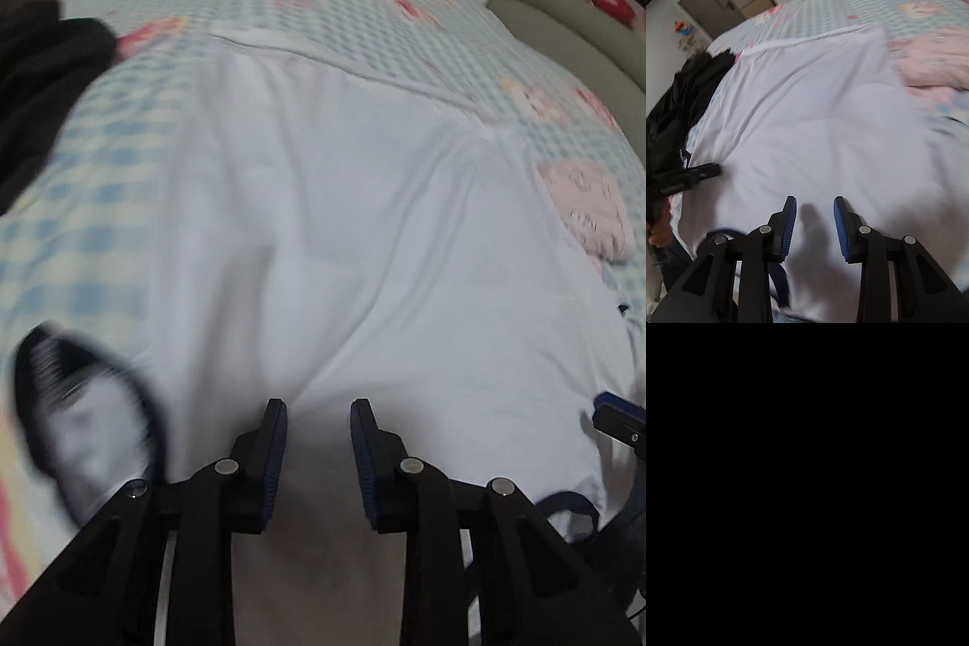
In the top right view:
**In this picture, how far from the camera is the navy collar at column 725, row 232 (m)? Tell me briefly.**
Looks like 0.164 meters.

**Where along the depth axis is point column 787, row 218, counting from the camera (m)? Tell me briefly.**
Estimated at 0.093 meters.

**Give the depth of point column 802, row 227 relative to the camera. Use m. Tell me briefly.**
That's 0.132 meters.

